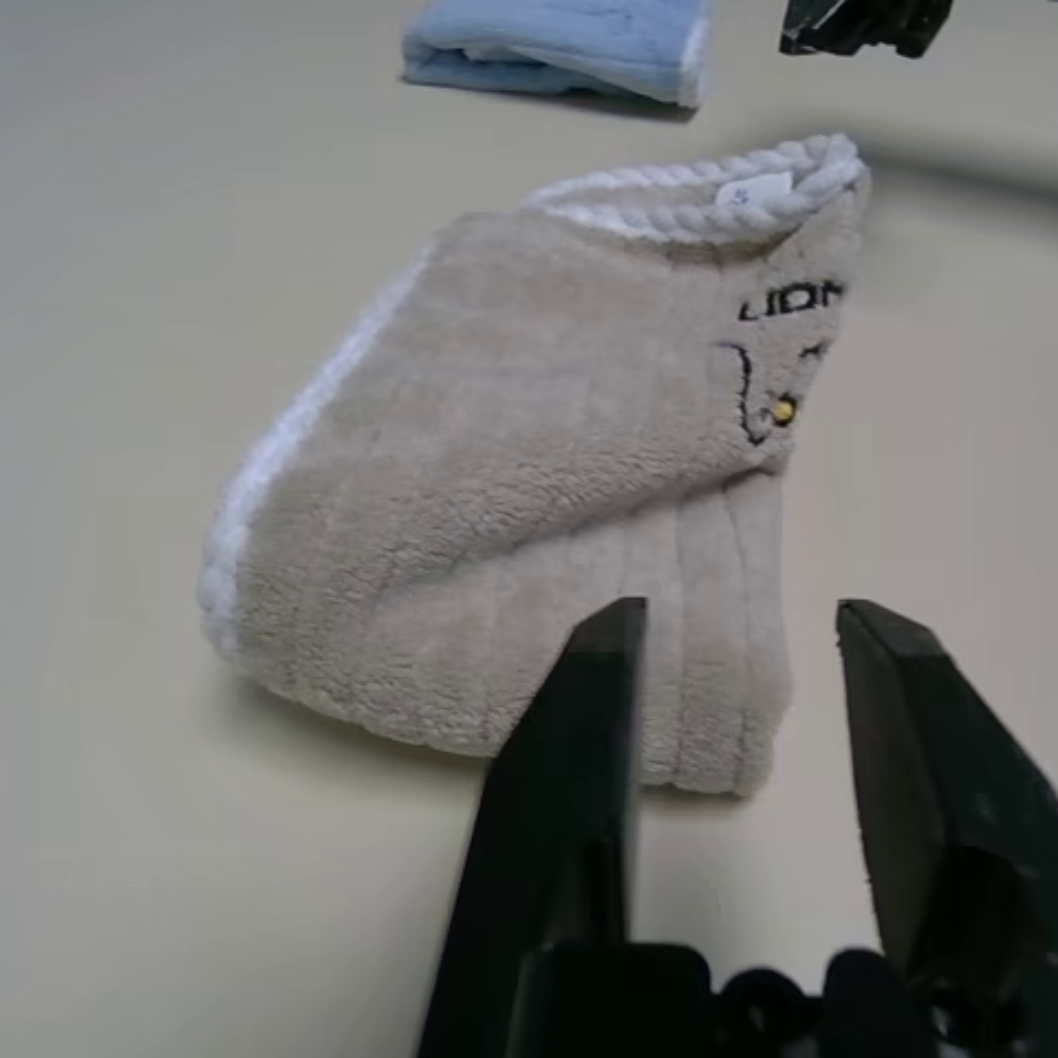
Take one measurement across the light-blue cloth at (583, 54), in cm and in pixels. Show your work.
True span ≈ 15.7 cm
Edge pixels: (404, 54), (702, 54)
Span in pixels = 702 − 404 = 298 px
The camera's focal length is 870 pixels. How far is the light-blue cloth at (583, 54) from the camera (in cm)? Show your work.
Distance = focal length × true span ÷ span in pixels = 870 × 15.7 ÷ 298 = 45.8 cm
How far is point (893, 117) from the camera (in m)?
0.445
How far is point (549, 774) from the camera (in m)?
0.082
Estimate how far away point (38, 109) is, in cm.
42.1
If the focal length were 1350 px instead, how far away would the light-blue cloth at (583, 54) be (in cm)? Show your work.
Distance = focal length × true span ÷ span in pixels = 1350 × 15.7 ÷ 298 = 71.1 cm
